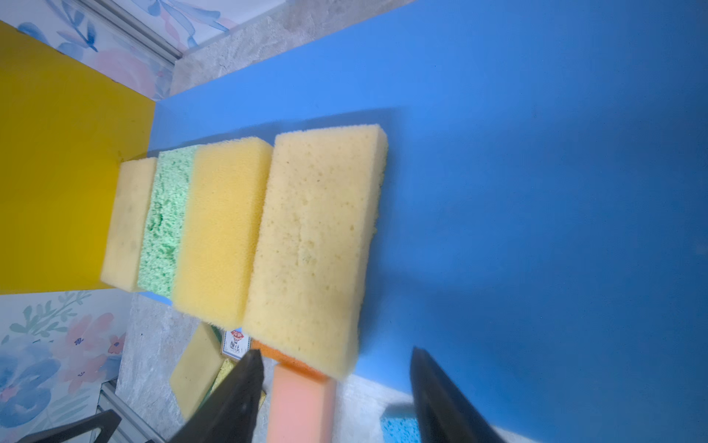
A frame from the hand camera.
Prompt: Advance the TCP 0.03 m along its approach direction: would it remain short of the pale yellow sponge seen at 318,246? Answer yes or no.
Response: Yes.

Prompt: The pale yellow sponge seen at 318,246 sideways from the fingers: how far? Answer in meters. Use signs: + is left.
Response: 0.007

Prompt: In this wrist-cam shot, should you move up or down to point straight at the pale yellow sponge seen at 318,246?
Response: up

